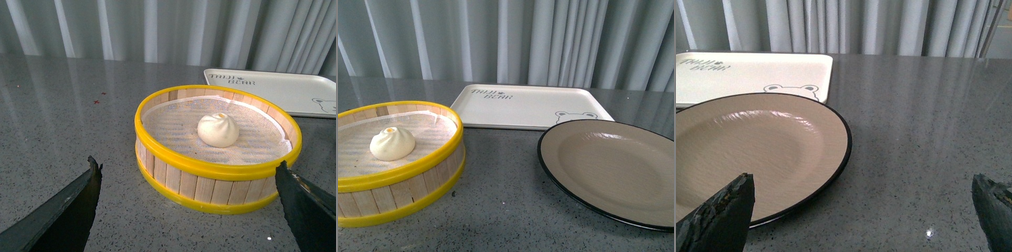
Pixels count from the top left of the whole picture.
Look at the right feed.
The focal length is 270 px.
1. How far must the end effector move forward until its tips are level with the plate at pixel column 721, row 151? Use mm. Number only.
172
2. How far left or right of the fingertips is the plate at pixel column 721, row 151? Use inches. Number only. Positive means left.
5.5
